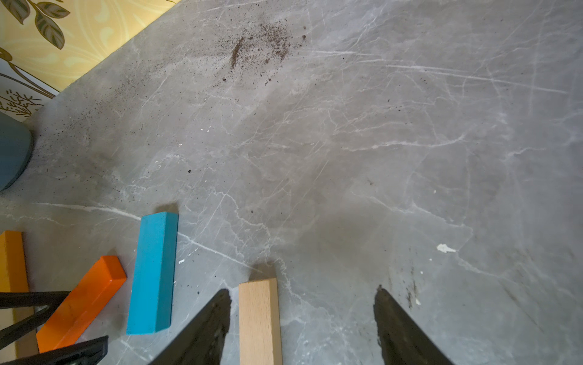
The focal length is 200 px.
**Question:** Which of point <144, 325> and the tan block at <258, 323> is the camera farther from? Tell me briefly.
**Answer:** Point <144, 325>.

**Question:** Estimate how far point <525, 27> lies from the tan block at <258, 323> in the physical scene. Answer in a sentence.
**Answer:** I get 11.3 inches.

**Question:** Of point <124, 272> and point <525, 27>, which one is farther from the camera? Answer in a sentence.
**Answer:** Point <124, 272> is the more distant one.

